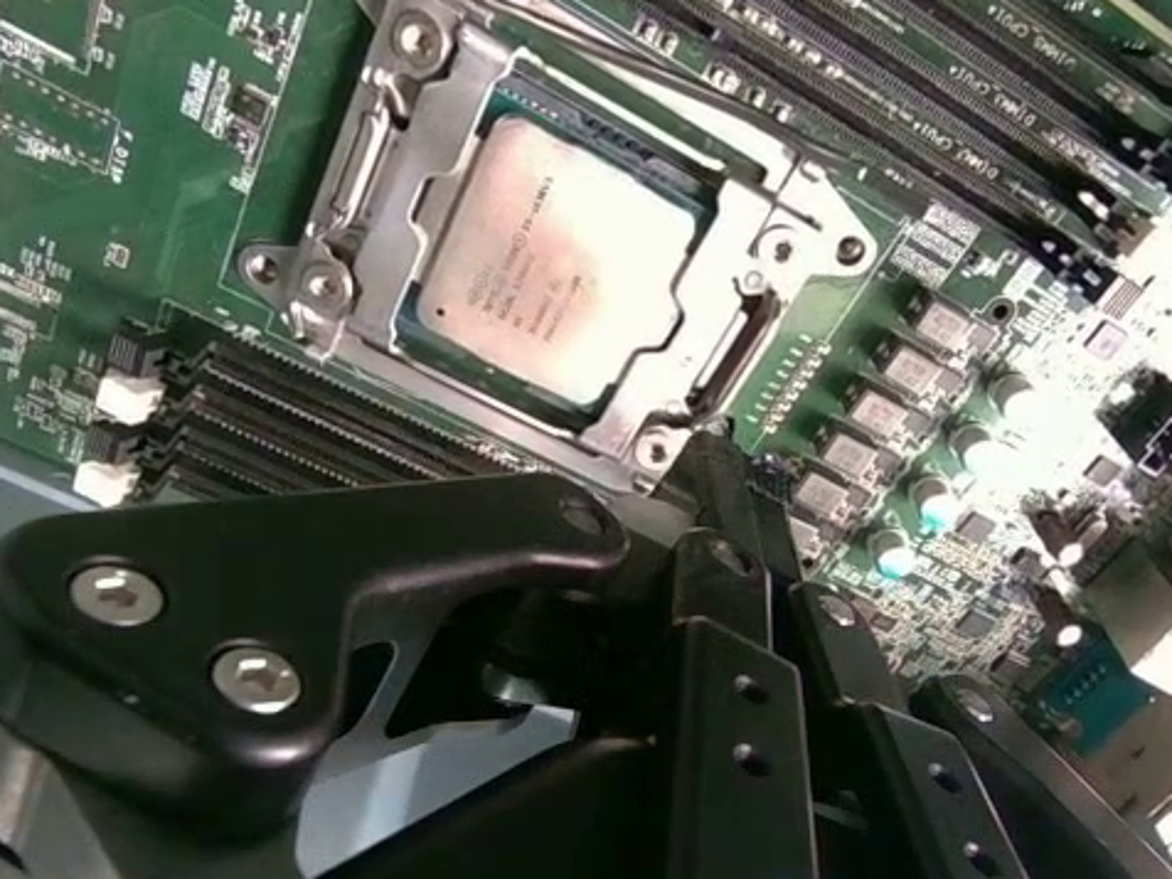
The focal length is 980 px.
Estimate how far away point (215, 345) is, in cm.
18.5
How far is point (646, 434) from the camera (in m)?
0.194
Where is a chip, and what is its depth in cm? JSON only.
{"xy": [545, 284], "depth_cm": 17.6}
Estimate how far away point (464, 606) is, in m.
0.103
